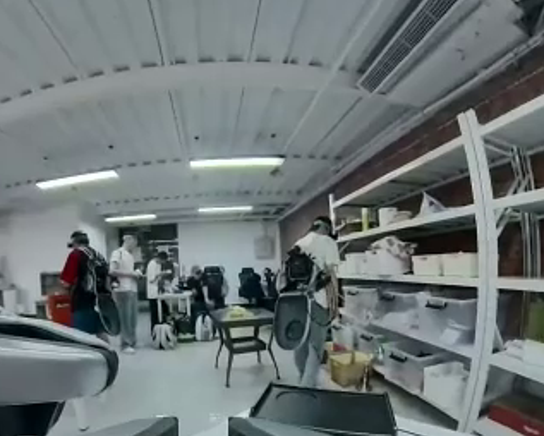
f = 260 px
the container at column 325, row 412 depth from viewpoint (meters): 0.4
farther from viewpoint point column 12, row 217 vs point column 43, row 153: point column 12, row 217
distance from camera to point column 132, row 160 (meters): 3.7
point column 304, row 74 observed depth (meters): 2.4
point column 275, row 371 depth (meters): 2.5
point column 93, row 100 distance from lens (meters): 2.0
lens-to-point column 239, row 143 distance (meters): 3.8
